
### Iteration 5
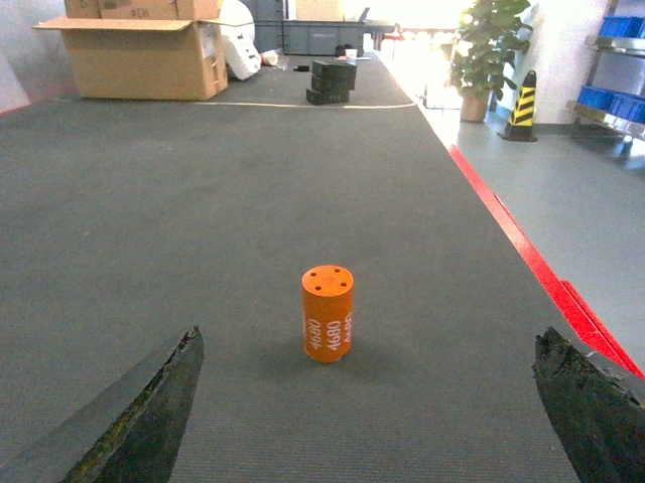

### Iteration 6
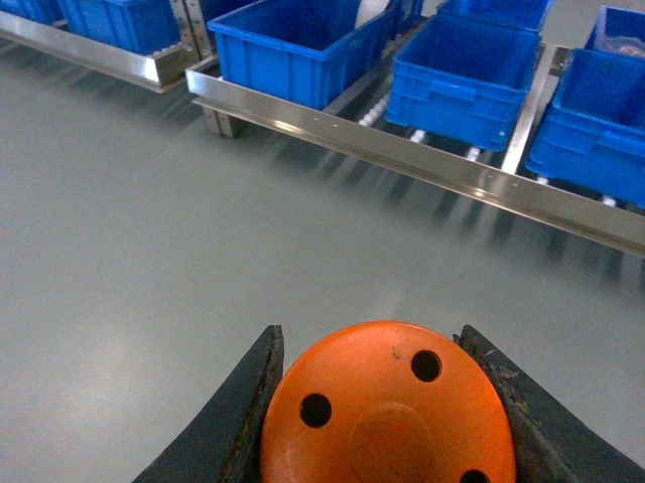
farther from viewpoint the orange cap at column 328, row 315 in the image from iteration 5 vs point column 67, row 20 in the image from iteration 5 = point column 67, row 20 in the image from iteration 5
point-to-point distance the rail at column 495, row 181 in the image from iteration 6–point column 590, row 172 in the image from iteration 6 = 20.5 cm
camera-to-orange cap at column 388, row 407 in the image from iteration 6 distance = 7.1 cm
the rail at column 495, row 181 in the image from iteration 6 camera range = 95.8 cm
